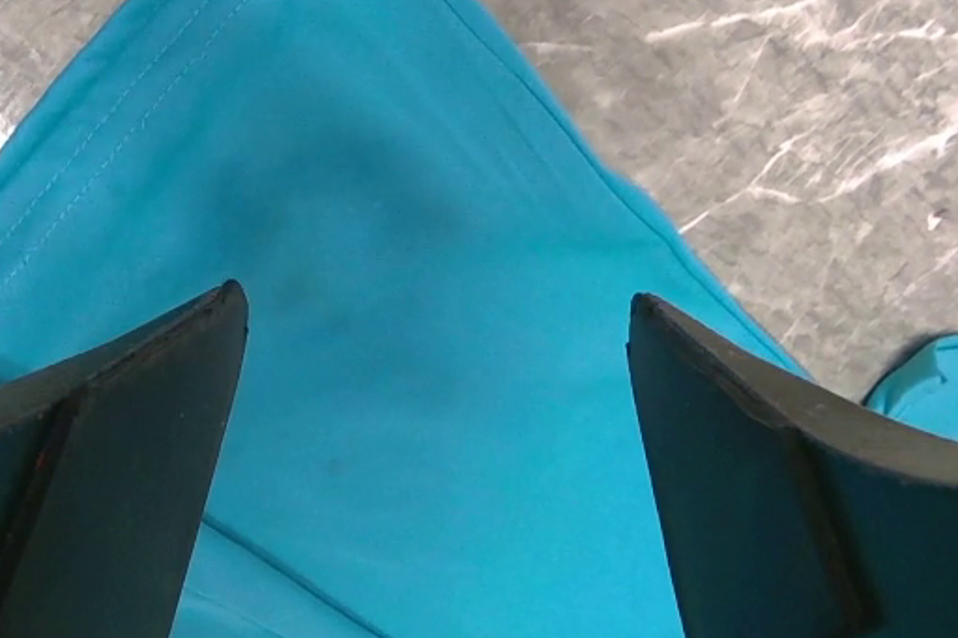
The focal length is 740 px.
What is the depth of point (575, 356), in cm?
28.6
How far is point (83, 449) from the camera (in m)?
0.088
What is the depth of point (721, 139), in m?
0.287
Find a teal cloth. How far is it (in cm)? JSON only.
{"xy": [302, 120], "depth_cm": 22.3}
